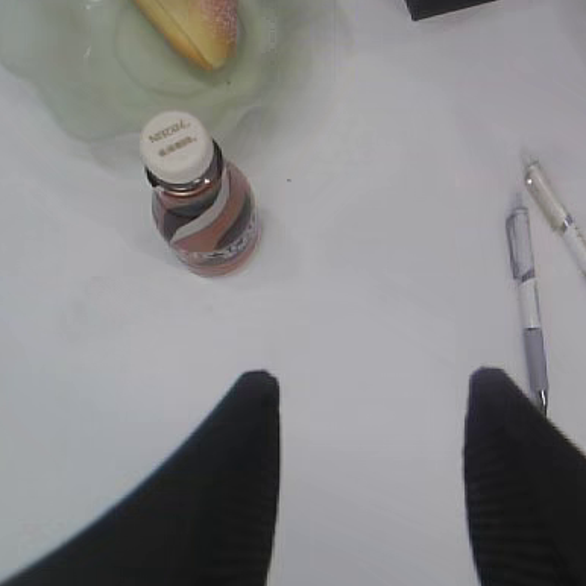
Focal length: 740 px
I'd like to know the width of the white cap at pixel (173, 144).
About 3.4 cm across.
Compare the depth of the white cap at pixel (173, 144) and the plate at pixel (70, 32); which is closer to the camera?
The white cap is nearer.
